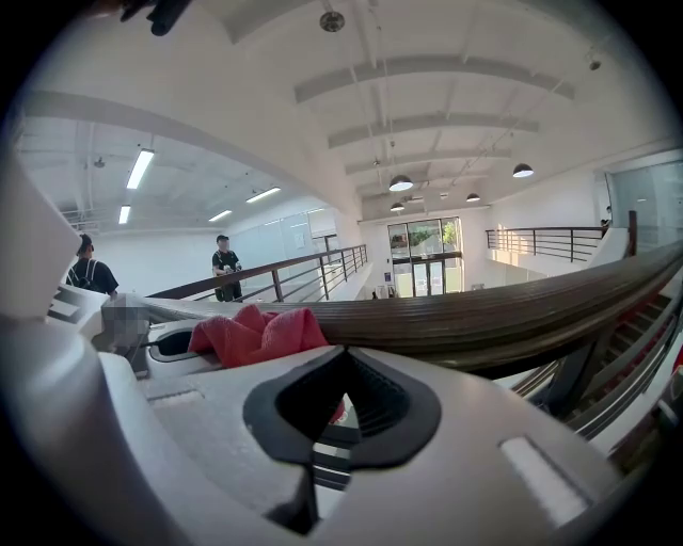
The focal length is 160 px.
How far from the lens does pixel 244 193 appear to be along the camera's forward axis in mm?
4737

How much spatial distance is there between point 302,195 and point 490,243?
27.013ft

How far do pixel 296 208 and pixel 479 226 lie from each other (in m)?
7.989

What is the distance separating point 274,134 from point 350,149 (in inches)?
111.67

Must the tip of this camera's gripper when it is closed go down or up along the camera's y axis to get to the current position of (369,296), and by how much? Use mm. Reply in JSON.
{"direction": "down", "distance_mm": 1307}

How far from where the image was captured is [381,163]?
14.334 ft

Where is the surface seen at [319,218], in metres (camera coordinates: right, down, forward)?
(-1.001, -1.891, 5.635)

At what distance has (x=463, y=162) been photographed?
166.55 inches

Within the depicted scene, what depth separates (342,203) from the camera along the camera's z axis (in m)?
4.197

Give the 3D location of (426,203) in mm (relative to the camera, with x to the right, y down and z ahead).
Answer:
(2910, -2476, 5353)

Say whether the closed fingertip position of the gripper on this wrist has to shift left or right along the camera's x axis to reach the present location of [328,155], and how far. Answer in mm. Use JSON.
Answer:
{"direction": "left", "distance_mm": 449}

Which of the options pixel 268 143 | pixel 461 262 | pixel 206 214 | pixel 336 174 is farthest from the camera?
pixel 461 262

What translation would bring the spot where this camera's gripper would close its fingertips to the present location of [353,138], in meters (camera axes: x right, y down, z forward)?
(0.156, -3.125, 3.022)

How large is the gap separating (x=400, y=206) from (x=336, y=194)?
2.806 m

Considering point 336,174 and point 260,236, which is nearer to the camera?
point 336,174

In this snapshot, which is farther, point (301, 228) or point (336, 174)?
point (301, 228)

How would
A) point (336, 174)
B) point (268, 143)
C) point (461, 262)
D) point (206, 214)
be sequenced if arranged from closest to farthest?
1. point (268, 143)
2. point (336, 174)
3. point (206, 214)
4. point (461, 262)

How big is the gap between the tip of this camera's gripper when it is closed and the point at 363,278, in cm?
513.3

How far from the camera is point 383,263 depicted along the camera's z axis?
7.699 metres

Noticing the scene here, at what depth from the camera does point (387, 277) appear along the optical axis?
25.464 ft

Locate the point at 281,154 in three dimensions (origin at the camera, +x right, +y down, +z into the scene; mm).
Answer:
(-831, -1462, 1688)

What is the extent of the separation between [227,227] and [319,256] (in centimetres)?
567.6

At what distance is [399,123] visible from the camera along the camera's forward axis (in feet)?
9.271

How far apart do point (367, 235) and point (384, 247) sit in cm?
102.3

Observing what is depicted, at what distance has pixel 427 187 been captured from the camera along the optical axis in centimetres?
585.4

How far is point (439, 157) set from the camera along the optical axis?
382.6 centimetres

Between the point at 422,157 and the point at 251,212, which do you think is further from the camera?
the point at 251,212
